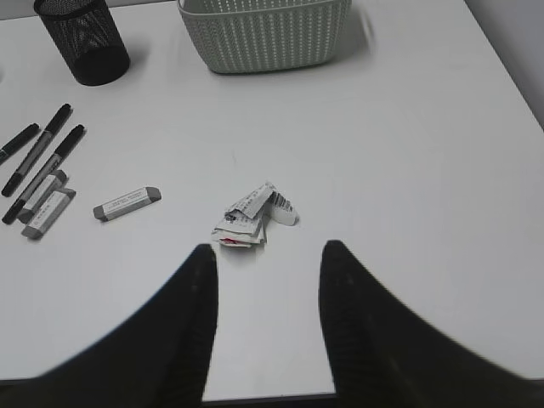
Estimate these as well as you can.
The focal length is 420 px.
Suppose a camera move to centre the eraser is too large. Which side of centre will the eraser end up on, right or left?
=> Right
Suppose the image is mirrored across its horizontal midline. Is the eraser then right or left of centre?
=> Left
